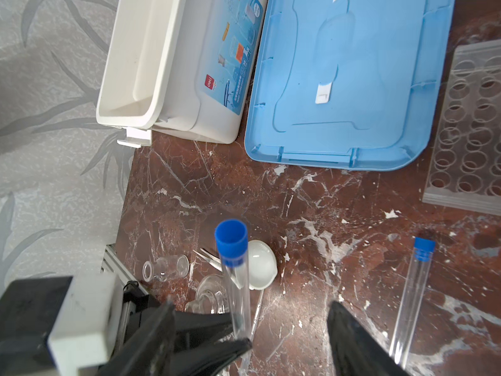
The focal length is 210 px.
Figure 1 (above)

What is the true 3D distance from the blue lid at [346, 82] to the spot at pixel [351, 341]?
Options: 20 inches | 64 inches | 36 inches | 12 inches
12 inches
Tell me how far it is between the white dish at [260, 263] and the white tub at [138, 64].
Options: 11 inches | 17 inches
17 inches
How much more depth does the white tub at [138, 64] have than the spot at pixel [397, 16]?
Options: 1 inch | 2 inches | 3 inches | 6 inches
6 inches
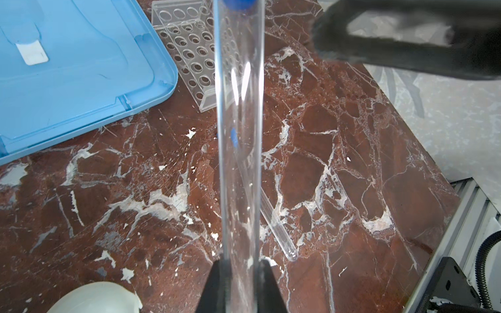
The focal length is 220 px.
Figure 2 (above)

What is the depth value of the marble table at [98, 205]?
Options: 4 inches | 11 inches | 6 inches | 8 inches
8 inches
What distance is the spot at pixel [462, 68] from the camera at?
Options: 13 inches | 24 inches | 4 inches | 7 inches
4 inches
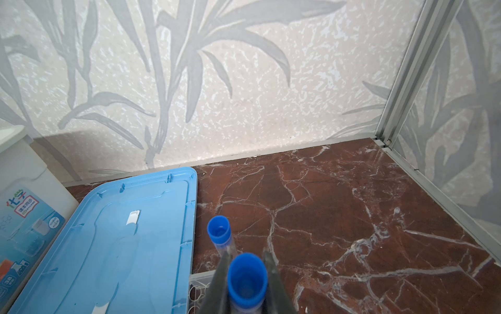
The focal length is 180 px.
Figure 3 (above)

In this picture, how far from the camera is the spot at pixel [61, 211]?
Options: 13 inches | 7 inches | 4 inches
13 inches
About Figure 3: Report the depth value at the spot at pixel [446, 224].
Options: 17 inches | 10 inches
10 inches
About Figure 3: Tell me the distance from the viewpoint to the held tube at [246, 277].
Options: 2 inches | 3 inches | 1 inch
3 inches
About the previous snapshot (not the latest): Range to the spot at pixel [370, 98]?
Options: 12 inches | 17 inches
17 inches
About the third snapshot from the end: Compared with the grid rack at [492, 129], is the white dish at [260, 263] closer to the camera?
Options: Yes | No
No
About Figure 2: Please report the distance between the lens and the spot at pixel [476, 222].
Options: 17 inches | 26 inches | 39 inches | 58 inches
17 inches
